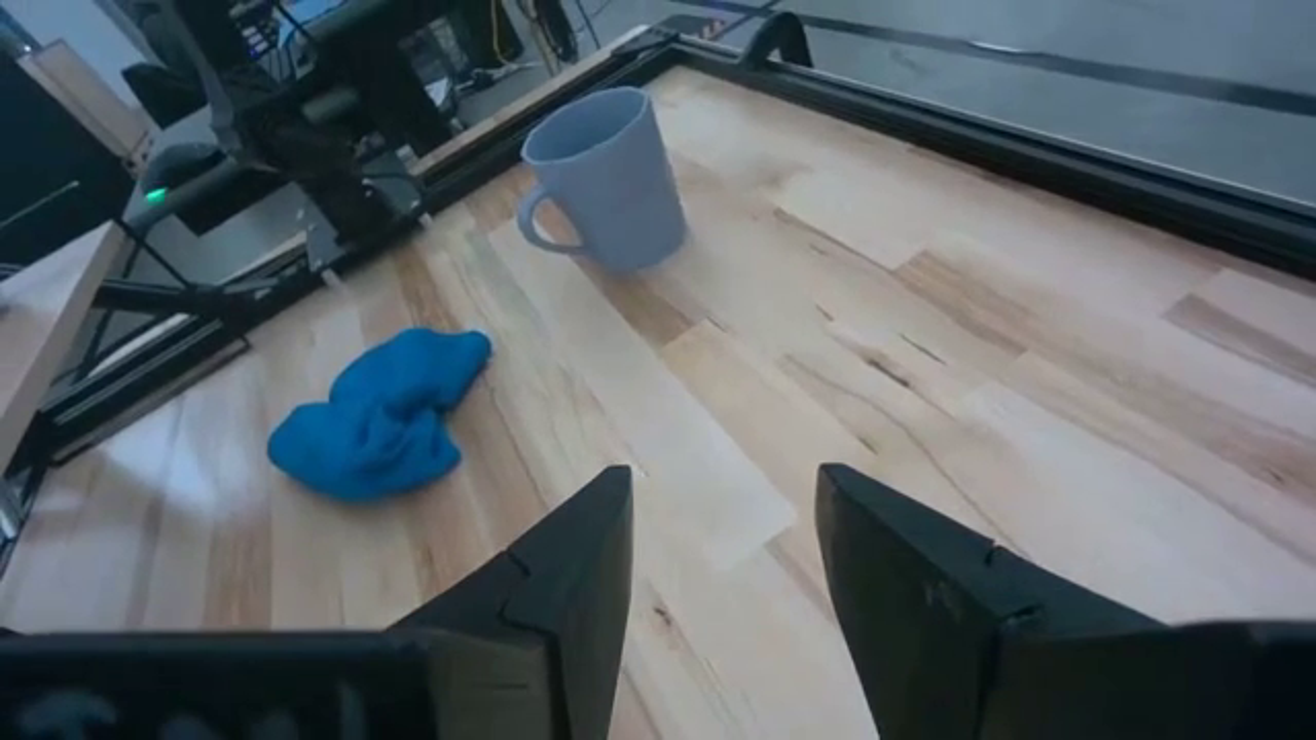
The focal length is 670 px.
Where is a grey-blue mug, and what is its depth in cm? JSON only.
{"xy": [609, 146], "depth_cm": 40.0}
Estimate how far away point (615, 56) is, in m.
0.74
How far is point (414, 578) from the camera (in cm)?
35.1
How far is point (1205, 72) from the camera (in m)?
1.75
